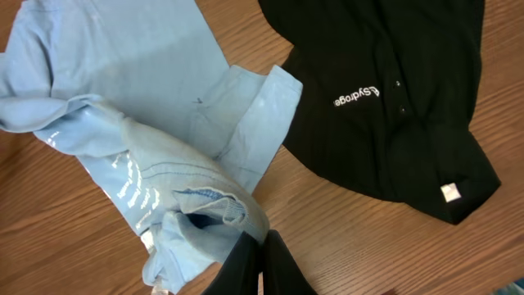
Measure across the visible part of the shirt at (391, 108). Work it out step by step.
Physical size ~ 26.9 cm
Edges: (295, 117), (475, 101)
Apparent size = sqrt((475 - 295)**2 + (117 - 101)**2) = 181 px
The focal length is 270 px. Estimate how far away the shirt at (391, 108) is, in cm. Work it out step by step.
Distance from the camera = focal length * physical size / apparent size = 270 * 26.9 / 181 = 40.1 cm
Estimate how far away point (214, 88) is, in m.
0.422
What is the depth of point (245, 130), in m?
0.407
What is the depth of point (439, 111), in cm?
38.5
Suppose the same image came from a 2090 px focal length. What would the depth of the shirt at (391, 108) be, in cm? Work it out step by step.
Distance from the camera = focal length * physical size / apparent size = 2090 * 26.9 / 181 = 310.6 cm
